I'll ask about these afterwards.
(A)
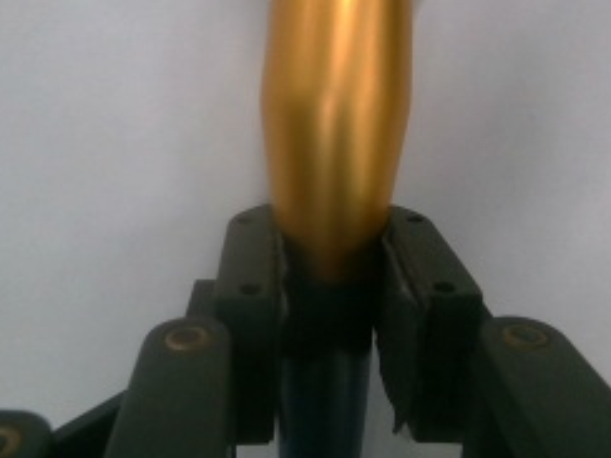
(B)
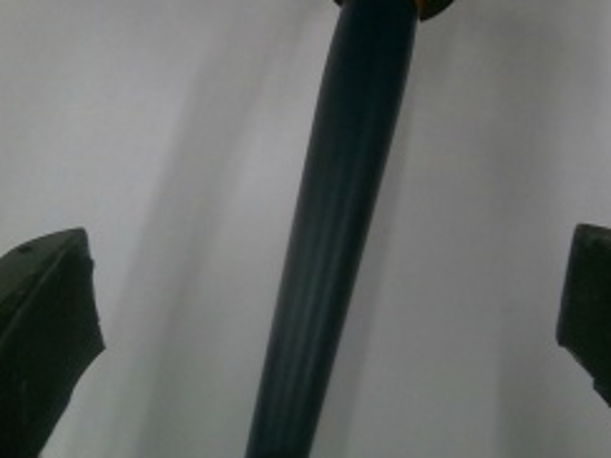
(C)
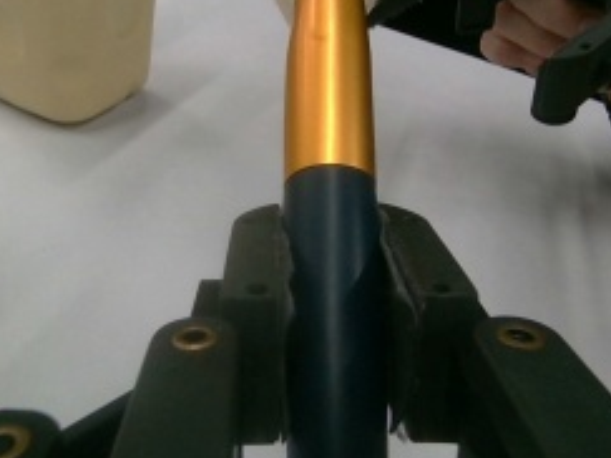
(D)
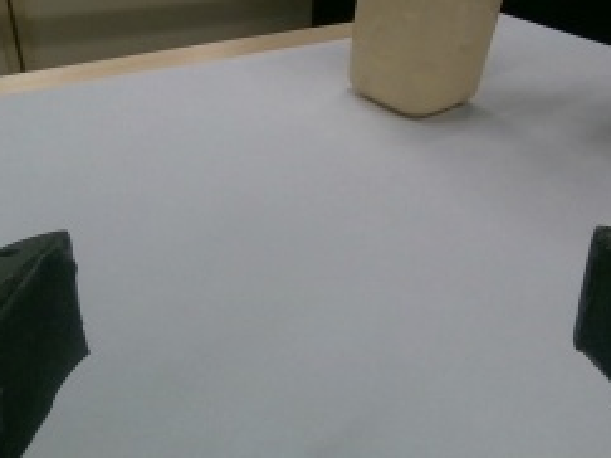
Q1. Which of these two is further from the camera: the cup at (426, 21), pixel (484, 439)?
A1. the cup at (426, 21)

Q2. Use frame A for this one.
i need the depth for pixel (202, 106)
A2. 10.8 centimeters

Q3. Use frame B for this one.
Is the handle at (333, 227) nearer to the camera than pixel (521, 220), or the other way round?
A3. the handle at (333, 227)

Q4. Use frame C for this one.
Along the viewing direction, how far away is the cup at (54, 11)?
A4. 24.0 centimeters

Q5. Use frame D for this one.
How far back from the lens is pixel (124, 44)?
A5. 149.5 centimeters

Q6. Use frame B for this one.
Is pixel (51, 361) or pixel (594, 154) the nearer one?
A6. pixel (51, 361)

